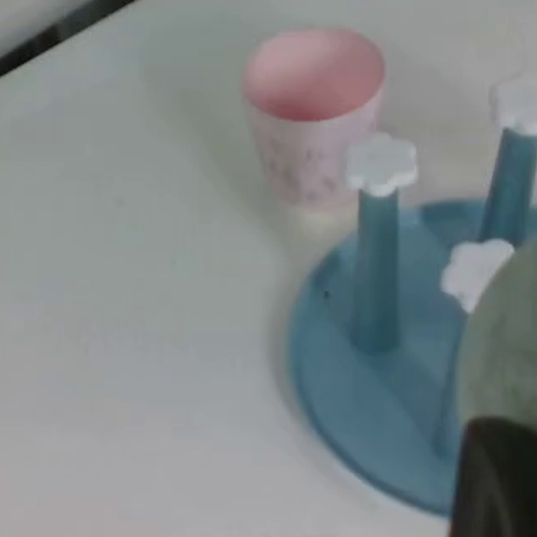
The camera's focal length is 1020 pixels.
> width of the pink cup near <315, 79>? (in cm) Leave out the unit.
6.5
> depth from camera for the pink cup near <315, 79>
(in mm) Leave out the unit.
579
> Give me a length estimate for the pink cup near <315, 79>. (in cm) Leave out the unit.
9.9
